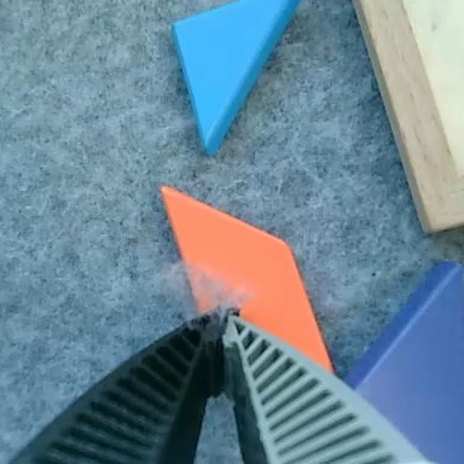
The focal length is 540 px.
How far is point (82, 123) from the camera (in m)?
0.147
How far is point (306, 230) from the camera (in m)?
0.136
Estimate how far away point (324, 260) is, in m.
0.134
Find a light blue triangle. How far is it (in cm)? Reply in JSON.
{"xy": [225, 45], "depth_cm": 13.4}
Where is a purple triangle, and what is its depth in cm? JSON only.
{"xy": [412, 372], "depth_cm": 11.6}
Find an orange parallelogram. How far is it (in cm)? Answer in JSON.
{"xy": [230, 254], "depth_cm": 12.8}
